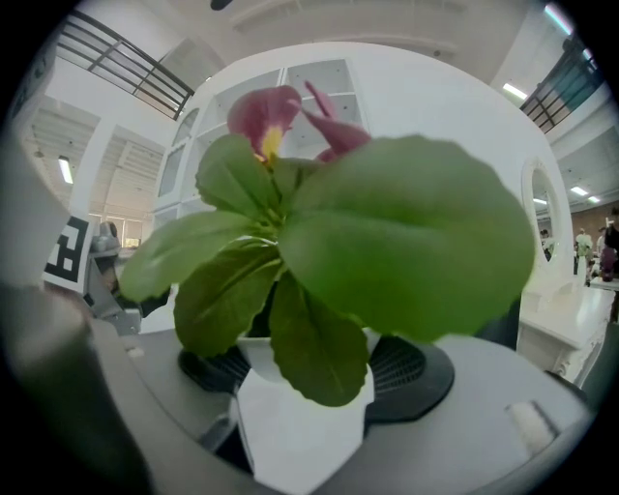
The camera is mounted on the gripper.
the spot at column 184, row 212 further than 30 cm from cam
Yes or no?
yes
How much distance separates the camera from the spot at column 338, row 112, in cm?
about 41.9 cm
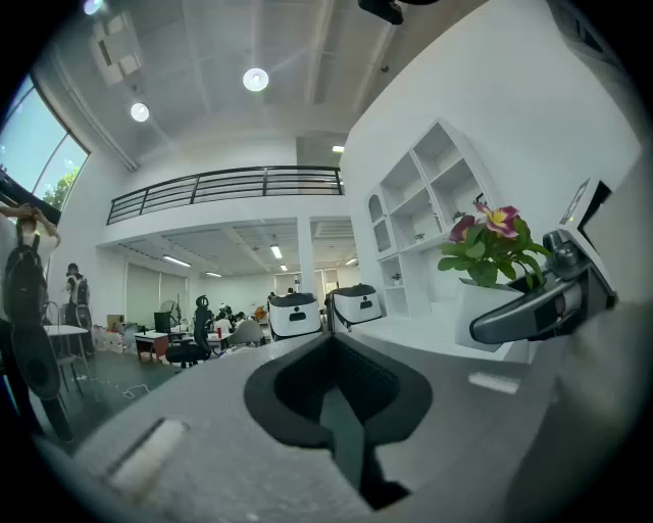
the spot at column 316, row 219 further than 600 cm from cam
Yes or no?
no
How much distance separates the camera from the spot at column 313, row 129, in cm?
about 308.5 cm
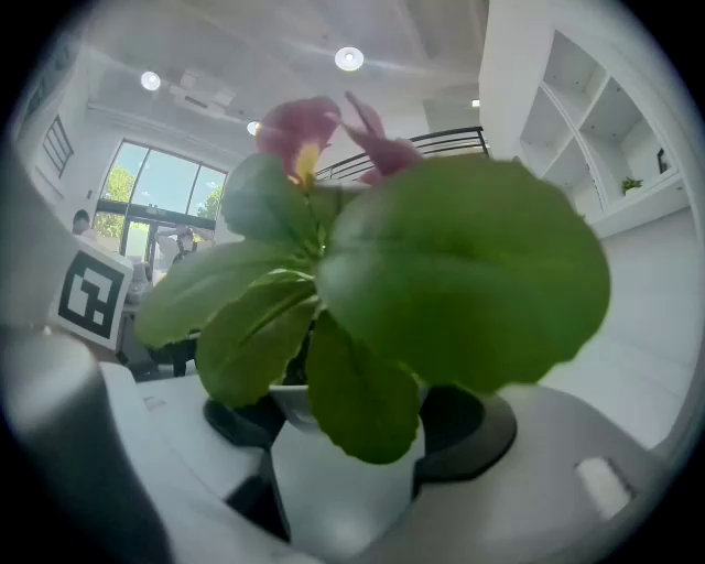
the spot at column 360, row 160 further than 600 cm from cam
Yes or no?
no
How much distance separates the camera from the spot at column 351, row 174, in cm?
about 306.7 cm
